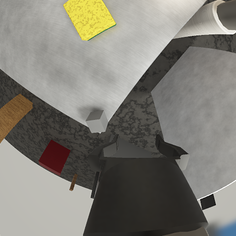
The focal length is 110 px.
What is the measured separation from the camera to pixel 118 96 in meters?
0.259

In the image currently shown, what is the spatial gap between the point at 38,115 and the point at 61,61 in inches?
70.67

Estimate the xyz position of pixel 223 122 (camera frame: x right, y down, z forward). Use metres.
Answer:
(0.378, 0.015, 0.260)

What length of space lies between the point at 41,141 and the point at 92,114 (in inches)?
96.10

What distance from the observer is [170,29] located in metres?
0.150

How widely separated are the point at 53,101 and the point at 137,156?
1.378 m

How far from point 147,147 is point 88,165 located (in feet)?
4.620

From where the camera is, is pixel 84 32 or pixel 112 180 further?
pixel 84 32

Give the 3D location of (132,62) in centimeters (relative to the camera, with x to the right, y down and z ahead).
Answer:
(2.7, -11.7, 20.7)

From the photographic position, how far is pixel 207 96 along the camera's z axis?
381 millimetres

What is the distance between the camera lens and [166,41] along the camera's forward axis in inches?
6.62

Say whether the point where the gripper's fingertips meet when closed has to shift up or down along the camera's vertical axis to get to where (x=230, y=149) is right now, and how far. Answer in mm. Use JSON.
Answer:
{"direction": "down", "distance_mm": 66}

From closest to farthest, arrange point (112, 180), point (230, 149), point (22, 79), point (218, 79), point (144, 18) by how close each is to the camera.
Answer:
point (112, 180) → point (144, 18) → point (230, 149) → point (22, 79) → point (218, 79)

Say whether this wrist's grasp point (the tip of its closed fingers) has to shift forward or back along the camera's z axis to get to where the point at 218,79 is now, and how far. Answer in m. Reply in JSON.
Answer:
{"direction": "forward", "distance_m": 0.162}

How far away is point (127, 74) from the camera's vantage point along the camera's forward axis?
0.224m

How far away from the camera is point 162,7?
12.2 cm

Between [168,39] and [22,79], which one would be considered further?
[22,79]

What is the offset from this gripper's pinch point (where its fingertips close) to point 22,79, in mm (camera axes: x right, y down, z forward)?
(-361, -163, 83)

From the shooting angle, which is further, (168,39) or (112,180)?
(168,39)

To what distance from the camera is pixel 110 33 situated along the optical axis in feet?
0.577

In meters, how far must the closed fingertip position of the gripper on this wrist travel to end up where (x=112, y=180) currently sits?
0.125

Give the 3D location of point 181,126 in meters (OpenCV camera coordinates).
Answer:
(0.312, 0.041, 0.474)

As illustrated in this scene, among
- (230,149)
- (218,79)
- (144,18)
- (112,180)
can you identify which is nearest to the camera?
(112,180)

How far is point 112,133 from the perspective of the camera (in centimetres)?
151.1

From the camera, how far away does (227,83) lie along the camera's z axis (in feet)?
0.917

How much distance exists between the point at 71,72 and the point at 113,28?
141 millimetres

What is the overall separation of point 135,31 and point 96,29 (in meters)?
0.075
